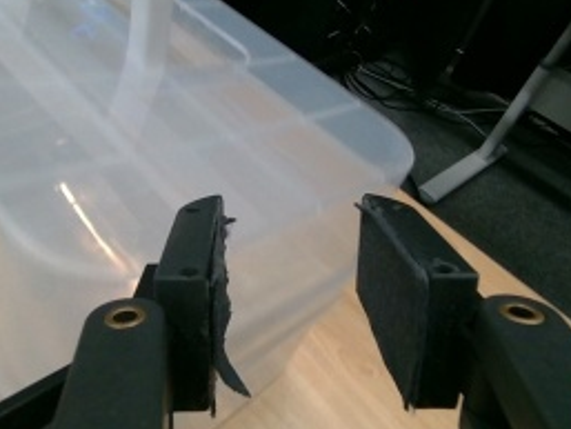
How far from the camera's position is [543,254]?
147.1 cm

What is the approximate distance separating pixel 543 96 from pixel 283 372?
58.82 inches

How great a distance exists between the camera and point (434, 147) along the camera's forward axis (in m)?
1.719

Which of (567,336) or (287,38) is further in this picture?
(287,38)

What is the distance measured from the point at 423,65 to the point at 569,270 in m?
0.915

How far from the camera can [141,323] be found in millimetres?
67

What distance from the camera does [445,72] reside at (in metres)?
1.888

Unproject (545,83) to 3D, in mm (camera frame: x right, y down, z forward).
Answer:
(776, -395, 1487)

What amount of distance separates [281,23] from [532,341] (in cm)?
181.3

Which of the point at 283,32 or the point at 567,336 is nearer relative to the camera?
the point at 567,336

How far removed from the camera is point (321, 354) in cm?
34.5

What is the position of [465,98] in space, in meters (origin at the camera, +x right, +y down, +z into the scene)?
(0.717, -0.465, 1.973)

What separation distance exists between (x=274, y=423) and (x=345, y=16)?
5.643 feet

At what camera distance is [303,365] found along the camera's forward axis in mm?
336

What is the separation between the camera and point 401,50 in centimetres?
204.0

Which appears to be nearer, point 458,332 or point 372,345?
point 458,332

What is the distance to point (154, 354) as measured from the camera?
6.1 cm

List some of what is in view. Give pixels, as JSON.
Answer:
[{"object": "box", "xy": [7, 156]}]
